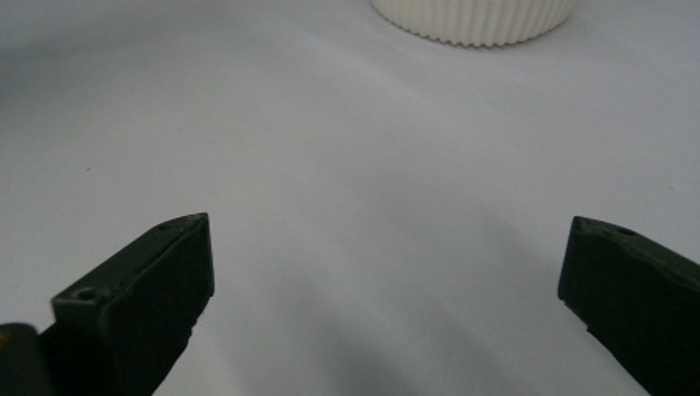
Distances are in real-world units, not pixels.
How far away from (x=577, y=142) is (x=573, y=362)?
0.104 metres

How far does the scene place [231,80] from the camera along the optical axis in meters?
0.236

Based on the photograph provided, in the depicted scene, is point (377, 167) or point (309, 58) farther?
point (309, 58)

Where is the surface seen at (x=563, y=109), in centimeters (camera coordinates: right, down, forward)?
(11.2, -4.6, 18.6)

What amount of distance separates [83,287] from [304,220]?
0.107m

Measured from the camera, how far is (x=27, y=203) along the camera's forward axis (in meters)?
0.189

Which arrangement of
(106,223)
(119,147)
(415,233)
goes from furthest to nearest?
(119,147) → (106,223) → (415,233)

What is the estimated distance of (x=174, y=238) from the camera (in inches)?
2.96

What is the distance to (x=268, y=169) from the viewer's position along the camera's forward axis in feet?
0.603

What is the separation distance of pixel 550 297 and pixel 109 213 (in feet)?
0.659

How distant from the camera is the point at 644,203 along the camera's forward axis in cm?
14.9

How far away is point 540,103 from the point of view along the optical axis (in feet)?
0.626

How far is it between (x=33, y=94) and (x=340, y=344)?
11.05 inches

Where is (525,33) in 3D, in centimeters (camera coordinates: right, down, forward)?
(10.7, -9.9, 21.5)

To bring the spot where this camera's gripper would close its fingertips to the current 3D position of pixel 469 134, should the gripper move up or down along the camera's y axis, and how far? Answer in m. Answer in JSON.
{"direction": "up", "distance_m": 0.039}

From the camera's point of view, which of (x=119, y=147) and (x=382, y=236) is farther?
(x=119, y=147)

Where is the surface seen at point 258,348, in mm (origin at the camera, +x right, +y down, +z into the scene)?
(-33, 55, 131)

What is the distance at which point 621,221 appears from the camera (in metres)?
0.145

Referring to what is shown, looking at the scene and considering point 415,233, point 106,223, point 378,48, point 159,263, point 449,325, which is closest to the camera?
point 159,263

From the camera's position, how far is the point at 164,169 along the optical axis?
192 millimetres

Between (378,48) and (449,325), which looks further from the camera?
(378,48)

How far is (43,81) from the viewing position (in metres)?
0.261

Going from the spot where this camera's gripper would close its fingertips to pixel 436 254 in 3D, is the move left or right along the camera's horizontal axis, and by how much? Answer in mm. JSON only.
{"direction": "right", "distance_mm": 27}

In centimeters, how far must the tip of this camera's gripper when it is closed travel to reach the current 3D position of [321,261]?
4.7

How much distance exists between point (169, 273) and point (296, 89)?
6.75 inches

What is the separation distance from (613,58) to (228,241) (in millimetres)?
235

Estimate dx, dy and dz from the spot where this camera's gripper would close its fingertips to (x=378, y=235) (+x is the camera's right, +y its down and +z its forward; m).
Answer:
(0.004, 0.009, 0.042)
